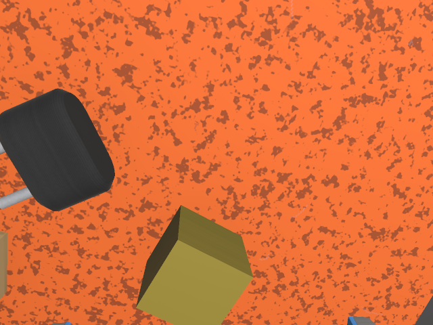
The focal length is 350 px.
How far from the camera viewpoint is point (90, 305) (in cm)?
16.0

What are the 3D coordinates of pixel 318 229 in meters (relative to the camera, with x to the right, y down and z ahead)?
(0.046, 0.030, 0.157)

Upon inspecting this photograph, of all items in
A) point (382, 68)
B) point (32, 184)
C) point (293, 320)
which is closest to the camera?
point (32, 184)

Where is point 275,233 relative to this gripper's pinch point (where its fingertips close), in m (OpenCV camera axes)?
(0.028, -0.025, 0.035)

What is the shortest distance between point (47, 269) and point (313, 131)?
13.1 cm

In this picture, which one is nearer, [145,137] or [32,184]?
[32,184]

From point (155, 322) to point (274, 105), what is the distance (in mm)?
115

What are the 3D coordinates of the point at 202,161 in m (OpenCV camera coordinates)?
(-0.006, 0.000, 0.145)

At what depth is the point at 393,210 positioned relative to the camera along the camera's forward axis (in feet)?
0.516

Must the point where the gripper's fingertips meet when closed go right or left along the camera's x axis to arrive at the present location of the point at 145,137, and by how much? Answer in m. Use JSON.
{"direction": "left", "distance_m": 0.027}

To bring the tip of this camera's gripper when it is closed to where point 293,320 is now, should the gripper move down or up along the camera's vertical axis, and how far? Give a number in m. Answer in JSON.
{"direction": "down", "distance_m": 0.021}

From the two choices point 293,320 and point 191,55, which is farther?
point 293,320

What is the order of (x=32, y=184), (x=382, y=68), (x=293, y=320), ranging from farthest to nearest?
(x=293, y=320) > (x=382, y=68) > (x=32, y=184)

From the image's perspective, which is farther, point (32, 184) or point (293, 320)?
point (293, 320)

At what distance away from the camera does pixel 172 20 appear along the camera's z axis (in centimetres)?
13.0

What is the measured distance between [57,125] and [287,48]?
3.49 inches

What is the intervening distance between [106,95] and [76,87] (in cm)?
1.1

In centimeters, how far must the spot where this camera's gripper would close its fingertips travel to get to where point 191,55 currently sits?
9.9

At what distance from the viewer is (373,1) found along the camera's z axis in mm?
133

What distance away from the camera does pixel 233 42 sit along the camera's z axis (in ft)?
0.437

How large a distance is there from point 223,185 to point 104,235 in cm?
5.7

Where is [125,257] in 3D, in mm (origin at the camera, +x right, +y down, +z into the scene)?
(-41, 42, 155)

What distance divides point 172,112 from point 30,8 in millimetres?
63

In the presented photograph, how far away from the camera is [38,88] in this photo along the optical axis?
13.3cm

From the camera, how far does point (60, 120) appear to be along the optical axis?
4.49 inches

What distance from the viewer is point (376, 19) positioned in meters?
0.134

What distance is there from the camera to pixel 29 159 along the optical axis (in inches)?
4.57
